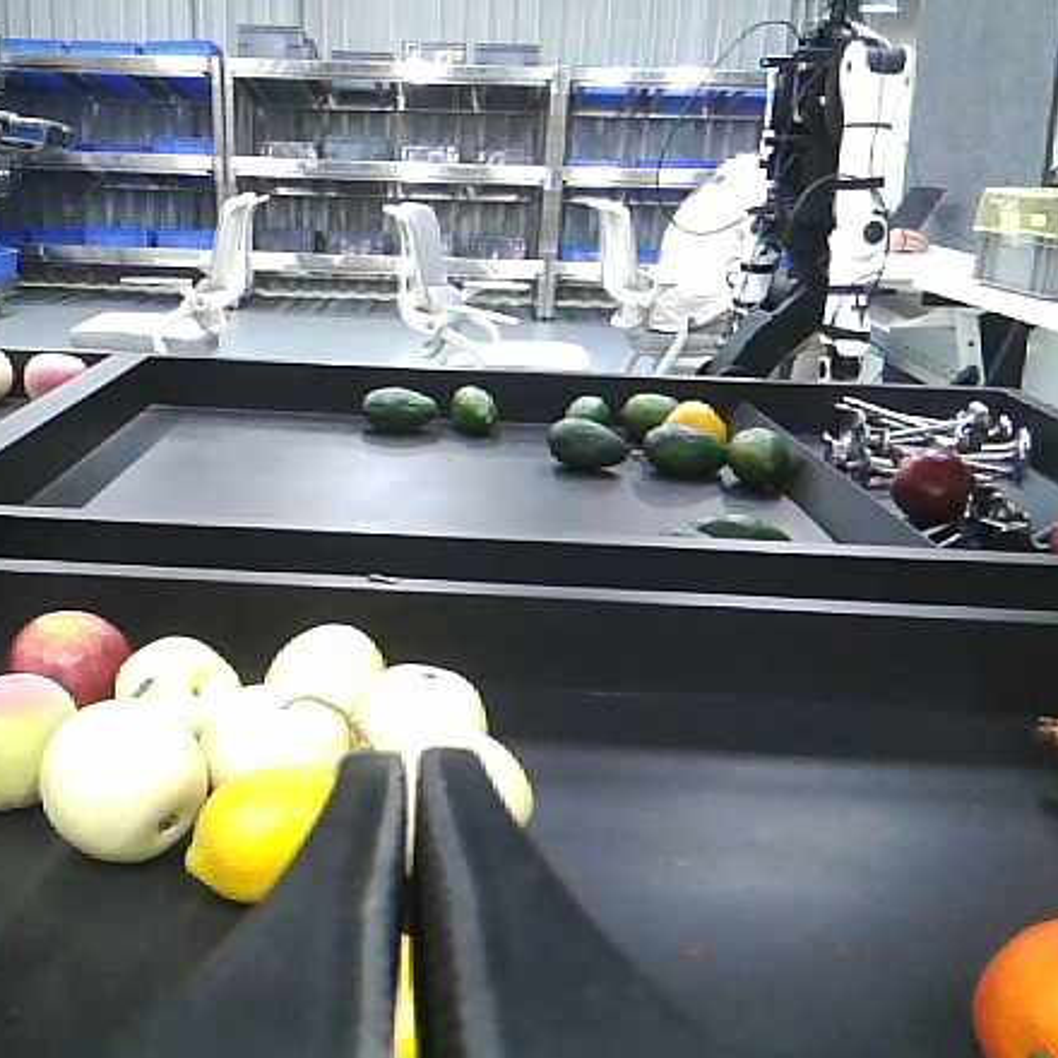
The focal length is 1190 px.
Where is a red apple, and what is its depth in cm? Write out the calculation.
Position in the image: (929, 486)
Edge pixels: (922, 453), (944, 519)
Span in the image = sqrt((944 - 922)^2 + (519 - 453)^2) = 70 px
Physical span ≈ 7.2 cm
Depth = focal length * physical span / span in the image = 1190 * 7.2 / 70 = 122.4 cm
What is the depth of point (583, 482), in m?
1.351
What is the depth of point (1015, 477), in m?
1.408
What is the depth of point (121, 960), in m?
0.557
